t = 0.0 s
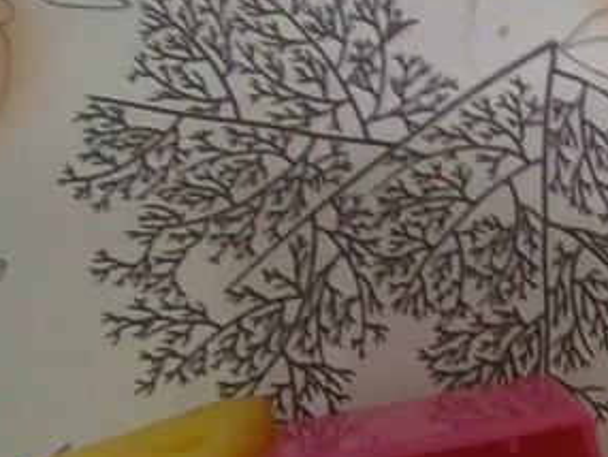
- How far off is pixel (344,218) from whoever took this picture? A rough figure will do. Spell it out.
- ten centimetres
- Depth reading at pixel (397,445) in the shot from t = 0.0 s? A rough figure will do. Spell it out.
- seven centimetres
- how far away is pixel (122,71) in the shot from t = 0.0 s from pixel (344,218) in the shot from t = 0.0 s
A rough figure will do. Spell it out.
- three centimetres
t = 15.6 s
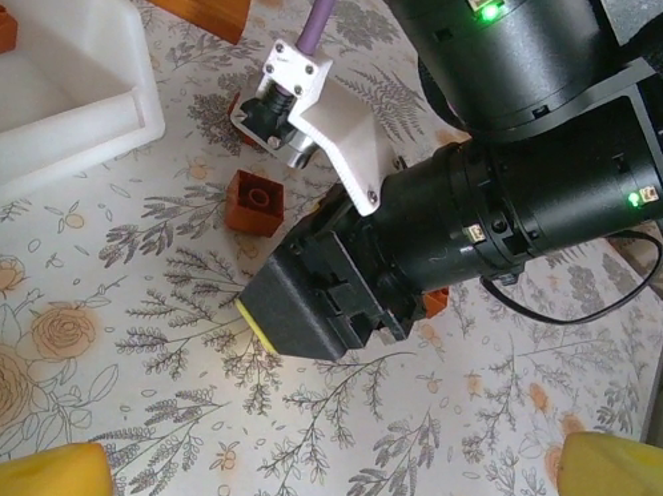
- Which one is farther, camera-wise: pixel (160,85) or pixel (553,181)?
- pixel (160,85)
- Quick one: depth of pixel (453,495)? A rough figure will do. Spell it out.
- thirty centimetres
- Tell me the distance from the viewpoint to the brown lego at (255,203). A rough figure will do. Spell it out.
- thirty-two centimetres
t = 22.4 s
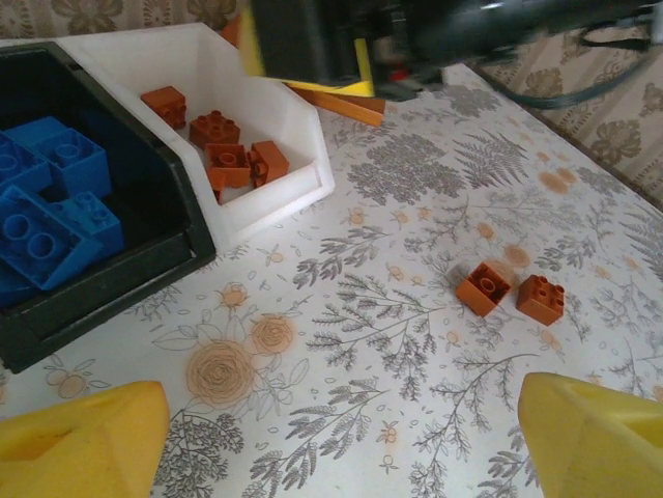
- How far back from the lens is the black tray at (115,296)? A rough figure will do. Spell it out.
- twenty-two centimetres
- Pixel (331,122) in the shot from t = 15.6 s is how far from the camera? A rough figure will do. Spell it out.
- twenty-one centimetres
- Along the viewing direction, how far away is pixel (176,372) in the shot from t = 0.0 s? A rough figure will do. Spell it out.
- ten centimetres
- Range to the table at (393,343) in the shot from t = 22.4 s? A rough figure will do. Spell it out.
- twenty-nine centimetres
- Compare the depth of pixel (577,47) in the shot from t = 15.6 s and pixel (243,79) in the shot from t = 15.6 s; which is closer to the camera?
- pixel (577,47) in the shot from t = 15.6 s
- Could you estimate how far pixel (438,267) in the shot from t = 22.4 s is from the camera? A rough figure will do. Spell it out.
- thirty-five centimetres
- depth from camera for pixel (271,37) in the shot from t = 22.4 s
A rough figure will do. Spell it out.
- nineteen centimetres
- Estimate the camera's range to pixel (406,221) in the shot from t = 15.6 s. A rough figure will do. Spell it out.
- twenty-one centimetres
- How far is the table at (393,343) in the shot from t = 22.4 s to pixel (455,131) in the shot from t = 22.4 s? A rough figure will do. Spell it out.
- thirty-four centimetres
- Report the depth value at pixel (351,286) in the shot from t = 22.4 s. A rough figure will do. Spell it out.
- thirty-one centimetres
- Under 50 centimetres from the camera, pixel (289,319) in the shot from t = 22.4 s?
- yep
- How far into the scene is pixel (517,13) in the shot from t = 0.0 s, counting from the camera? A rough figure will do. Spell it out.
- ten centimetres
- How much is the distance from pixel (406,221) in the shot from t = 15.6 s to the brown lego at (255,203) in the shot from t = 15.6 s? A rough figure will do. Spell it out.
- thirteen centimetres
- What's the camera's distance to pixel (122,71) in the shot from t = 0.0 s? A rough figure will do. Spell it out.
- ten centimetres
